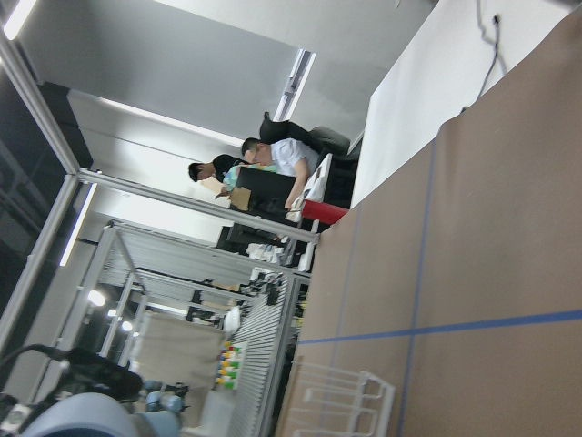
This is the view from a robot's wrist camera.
Q1. Check whether the distance from the camera to point <456, 15> is below 500 mm. (yes/no)
A1. No.

Q2. Which of point <413, 292> and point <402, 66> is at the greater distance from the camera?
A2. point <402, 66>

Q3. Could you estimate how far point <433, 15> is from the camera? I need it in mm.
A3. 1228

Q4. How far do you reckon point <402, 66> is from point <433, 15>? I need it in mm.
A4. 163

Q5. how far is point <456, 15> from point <413, 292> in real life
I need it in mm.
A5. 781

